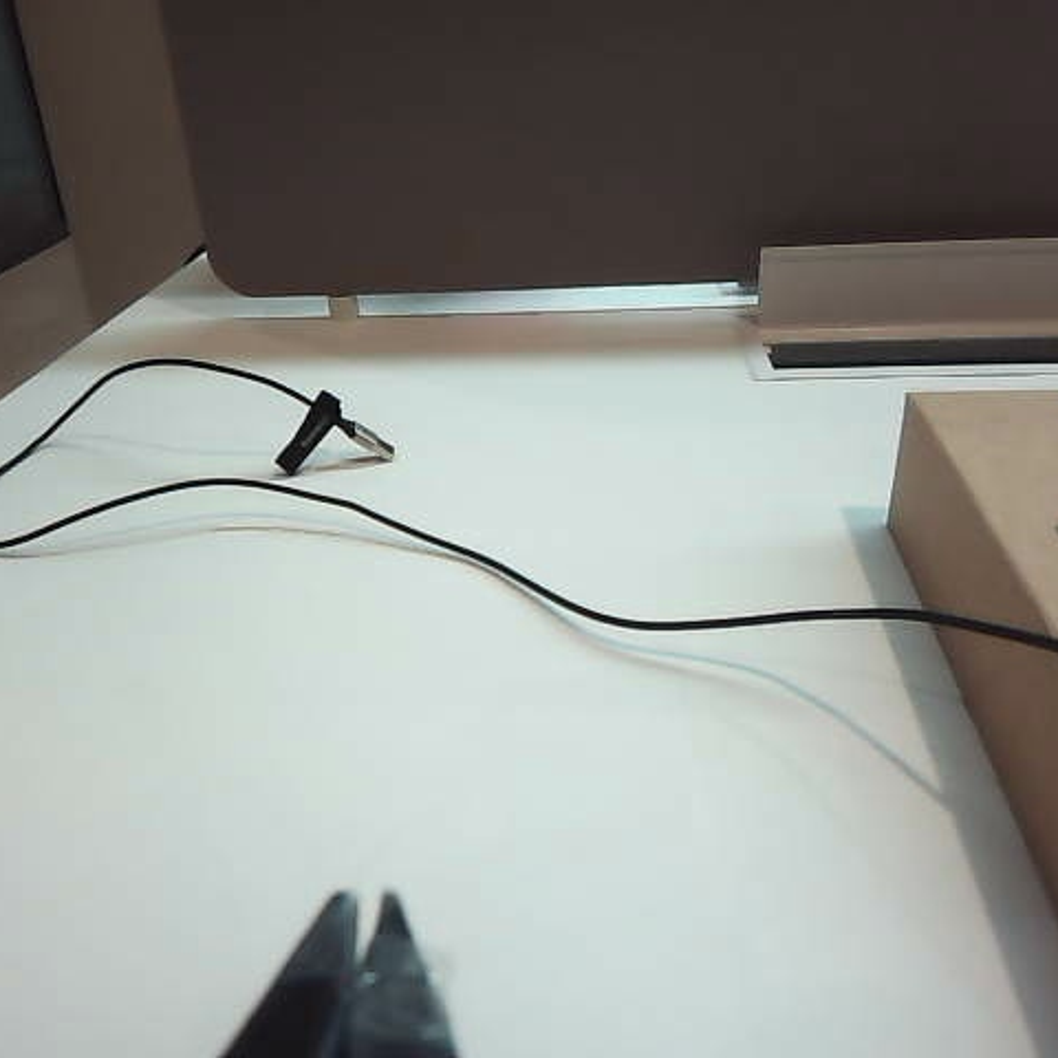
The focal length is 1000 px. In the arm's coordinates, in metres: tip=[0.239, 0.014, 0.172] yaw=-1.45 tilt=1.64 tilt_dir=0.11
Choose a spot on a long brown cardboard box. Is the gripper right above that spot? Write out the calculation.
Long brown cardboard box: pixel (1021, 501)
Spot straight below the gripper: below the image
Error right in the image ≈ 0.192 m
Error up in the image ≈ 0.244 m
Image right, in the arm's axes = (cos(yaw), sin(yaw)) = (cos(-1.45), sin(-1.45)) = (0.121, -0.993)
Image up, in the arm's axes = (-sin(yaw), cos(yaw)) = (0.993, 0.121)
Move = error right · image right + error up · image up = 0.192 · (0.121, -0.993) + 0.244 · (0.993, 0.121) = (0.266, -0.161) m
Target = tip + move = (0.239, 0.014) + (0.266, -0.161) = (0.505, -0.147) m
Distance to move = √(0.266² + (-0.161)²) = 0.311 m
Lined up (within 0.02 m)? 0.311 ≥ 0.02, so no
